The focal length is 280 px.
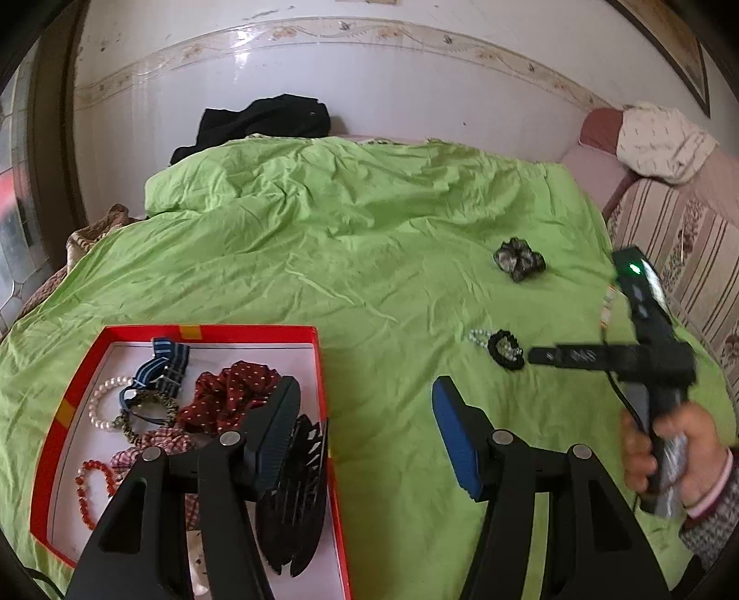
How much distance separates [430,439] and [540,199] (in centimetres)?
59.3

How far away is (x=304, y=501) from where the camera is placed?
14.4 cm

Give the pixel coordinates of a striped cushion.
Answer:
(680,240)

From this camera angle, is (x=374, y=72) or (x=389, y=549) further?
(x=374, y=72)

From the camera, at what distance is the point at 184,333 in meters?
0.26

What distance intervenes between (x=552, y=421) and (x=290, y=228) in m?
0.50

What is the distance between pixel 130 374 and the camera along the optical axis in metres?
0.21

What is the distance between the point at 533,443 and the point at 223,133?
794mm

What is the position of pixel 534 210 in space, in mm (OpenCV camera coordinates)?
(384, -226, 545)

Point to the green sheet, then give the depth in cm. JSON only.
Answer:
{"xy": [370, 231], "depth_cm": 51.3}

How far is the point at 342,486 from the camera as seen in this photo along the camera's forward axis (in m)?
0.18

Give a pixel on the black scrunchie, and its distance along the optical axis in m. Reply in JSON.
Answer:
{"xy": [506, 351], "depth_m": 0.308}

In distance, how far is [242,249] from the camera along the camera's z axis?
0.45m

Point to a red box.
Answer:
(69,406)

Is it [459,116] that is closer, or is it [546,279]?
[546,279]

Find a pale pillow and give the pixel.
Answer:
[656,143]

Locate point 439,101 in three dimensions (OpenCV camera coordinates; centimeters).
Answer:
(21.4, -61.4, 65.8)

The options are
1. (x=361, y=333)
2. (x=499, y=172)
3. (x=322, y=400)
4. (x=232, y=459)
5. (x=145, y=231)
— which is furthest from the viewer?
(x=499, y=172)

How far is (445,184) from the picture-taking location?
510mm

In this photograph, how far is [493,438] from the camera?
2.82 inches

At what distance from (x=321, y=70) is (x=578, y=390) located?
91.3cm

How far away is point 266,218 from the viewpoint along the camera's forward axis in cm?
47.4
